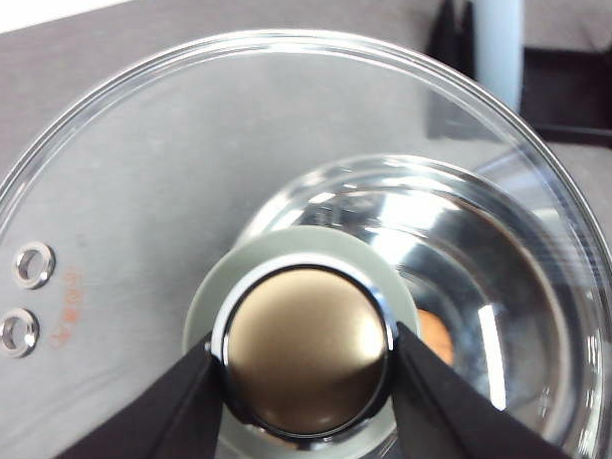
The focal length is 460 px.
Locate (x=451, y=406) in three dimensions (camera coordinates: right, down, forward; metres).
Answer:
(0.027, 0.033, 0.085)

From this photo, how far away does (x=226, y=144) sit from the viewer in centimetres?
50.9

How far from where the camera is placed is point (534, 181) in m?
0.184

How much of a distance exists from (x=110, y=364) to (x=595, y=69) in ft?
1.954

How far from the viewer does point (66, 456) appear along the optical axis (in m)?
0.073

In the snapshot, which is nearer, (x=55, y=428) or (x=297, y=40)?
(x=297, y=40)

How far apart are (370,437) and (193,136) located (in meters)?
0.441

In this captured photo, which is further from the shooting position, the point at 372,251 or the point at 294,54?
the point at 294,54

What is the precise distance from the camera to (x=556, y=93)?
0.506 metres

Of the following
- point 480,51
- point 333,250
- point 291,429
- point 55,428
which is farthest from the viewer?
point 55,428

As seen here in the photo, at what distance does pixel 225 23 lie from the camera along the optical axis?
21.82 inches

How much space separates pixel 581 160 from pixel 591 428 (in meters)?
0.400

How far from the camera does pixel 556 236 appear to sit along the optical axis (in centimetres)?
18.3

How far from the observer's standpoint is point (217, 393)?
0.362 feet

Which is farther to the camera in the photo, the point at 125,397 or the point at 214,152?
the point at 214,152

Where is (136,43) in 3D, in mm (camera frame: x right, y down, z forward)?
(-199, -218, 541)

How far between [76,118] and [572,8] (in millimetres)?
617

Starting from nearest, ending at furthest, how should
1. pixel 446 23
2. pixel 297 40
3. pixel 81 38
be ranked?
pixel 297 40
pixel 446 23
pixel 81 38

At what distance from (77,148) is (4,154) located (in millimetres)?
397

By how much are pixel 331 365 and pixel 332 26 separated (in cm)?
52.5

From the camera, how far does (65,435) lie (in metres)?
0.390

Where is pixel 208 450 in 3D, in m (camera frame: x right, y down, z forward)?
(-0.022, 0.051, 0.106)

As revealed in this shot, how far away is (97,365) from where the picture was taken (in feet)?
1.349
